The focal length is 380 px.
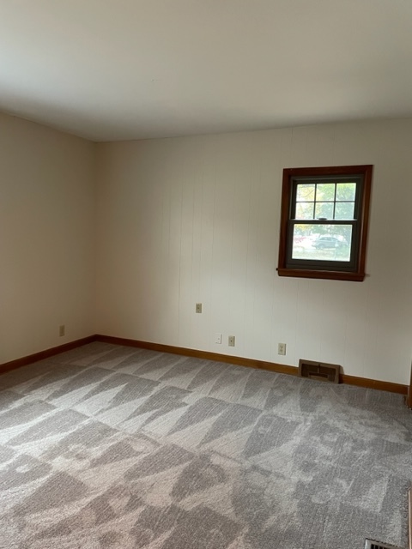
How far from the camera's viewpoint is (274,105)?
304 cm

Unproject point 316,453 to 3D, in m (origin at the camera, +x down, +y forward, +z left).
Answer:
(1.15, 2.45, -0.71)

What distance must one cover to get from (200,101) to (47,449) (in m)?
2.71

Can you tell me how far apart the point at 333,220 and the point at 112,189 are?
2.61m

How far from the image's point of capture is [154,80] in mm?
2590

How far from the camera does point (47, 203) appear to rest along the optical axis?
13.2ft

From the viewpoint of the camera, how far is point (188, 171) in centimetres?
416

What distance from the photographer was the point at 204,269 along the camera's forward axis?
4.17 m

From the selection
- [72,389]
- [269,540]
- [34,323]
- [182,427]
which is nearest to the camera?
[269,540]

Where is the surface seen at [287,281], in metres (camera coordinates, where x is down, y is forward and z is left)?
(0.07, 3.81, -0.82)

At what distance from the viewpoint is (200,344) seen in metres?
4.25

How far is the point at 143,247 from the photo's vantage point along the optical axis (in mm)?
4477

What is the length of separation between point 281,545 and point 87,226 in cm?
385

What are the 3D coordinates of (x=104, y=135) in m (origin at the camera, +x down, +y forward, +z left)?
(-1.56, 4.27, 1.14)

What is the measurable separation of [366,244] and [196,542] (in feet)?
8.99

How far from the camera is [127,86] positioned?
2.72 m

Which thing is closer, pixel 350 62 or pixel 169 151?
pixel 350 62

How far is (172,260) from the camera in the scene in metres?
4.33

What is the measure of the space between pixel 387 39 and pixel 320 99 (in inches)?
35.8

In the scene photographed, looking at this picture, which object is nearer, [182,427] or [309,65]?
[309,65]

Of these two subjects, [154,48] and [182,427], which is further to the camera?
[182,427]

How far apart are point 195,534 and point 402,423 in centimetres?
191

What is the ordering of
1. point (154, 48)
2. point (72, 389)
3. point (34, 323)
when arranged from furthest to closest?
point (34, 323) → point (72, 389) → point (154, 48)
